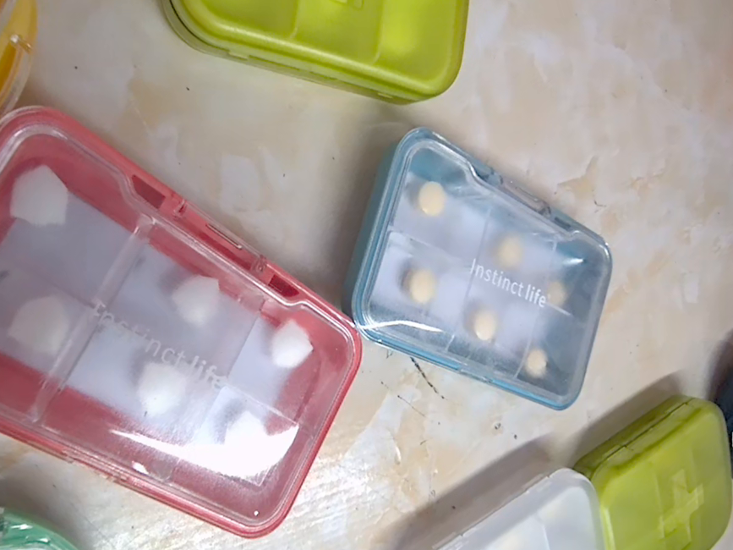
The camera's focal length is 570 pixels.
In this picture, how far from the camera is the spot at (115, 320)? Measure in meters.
About 0.136 m.
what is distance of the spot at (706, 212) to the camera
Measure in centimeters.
About 32.2 cm.
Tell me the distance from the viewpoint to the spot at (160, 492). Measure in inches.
About 5.6 in.
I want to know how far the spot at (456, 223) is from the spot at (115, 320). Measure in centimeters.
About 11.4 cm.
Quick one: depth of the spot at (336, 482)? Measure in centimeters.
About 19.6 cm.
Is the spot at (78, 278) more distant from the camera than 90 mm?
Yes.
